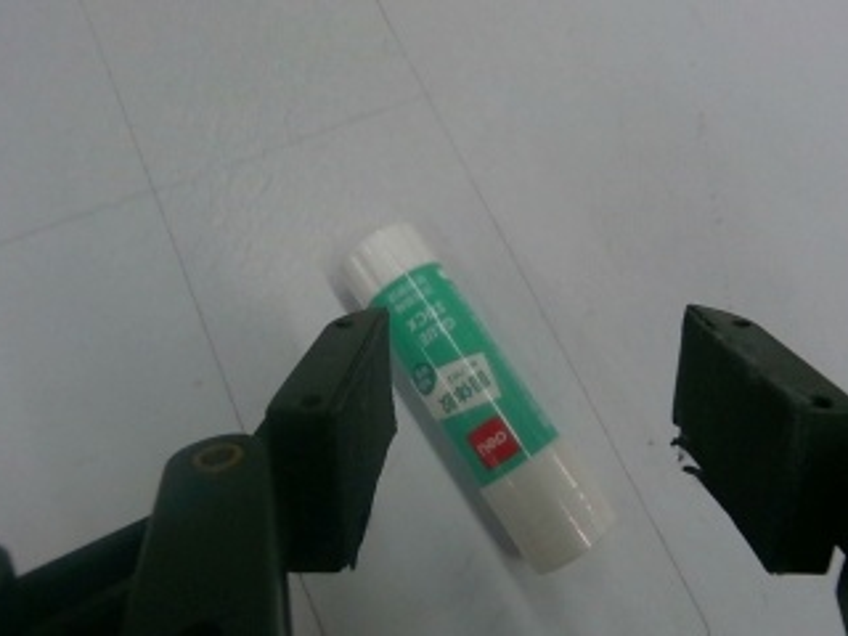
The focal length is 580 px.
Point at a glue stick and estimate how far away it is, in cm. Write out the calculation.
Pixel: (544, 499)
Opposite edges: (369, 236), (580, 552)
Size in the image = √((580 − 369)² + (552 − 236)²) = 380 px
Actual size ≈ 9.7 cm
Distance = focal length × actual size / size in the image = 580 × 9.7 / 380 = 14.8 cm
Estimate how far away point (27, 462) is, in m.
0.15
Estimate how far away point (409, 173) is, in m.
0.19
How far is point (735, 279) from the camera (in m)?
0.19
